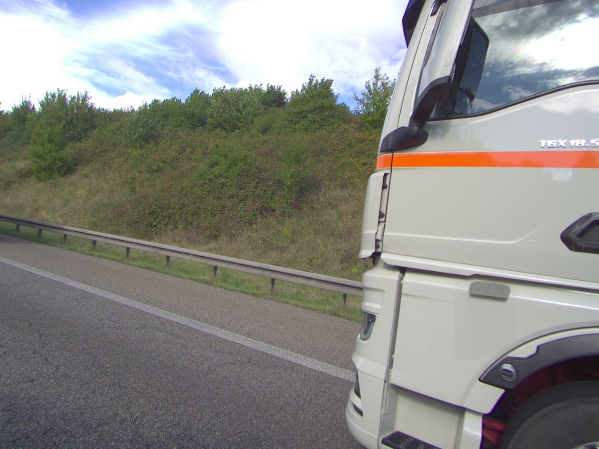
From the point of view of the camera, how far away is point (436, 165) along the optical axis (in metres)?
2.19

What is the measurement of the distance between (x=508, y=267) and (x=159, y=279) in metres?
8.53

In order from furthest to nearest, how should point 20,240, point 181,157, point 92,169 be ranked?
point 92,169
point 181,157
point 20,240

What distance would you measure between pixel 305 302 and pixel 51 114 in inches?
1765

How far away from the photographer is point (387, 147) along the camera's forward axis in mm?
2338

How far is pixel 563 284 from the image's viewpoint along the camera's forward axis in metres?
1.84

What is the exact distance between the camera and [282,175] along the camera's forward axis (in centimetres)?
1661

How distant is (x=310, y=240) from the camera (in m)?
14.1

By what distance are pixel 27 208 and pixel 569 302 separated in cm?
2876

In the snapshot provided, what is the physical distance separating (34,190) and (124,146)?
8.00 metres

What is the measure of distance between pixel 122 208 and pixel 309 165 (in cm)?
1045

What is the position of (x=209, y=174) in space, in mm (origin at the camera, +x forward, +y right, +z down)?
(18538, -4566, -2424)

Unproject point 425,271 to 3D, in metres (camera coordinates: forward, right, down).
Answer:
(2.15, 0.72, 0.26)

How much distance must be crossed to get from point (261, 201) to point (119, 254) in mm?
6487

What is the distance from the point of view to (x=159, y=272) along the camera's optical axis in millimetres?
10622

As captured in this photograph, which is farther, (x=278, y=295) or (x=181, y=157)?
(x=181, y=157)

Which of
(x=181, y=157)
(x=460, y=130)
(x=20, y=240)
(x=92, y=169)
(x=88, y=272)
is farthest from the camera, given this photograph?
(x=92, y=169)

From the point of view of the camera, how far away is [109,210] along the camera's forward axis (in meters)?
20.7

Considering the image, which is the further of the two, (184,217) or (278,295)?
(184,217)

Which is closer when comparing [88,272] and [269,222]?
[88,272]

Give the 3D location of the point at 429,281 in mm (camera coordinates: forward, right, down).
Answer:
(2147, 745, 315)

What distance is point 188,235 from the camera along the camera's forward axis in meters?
15.6

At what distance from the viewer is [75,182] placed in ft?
90.3
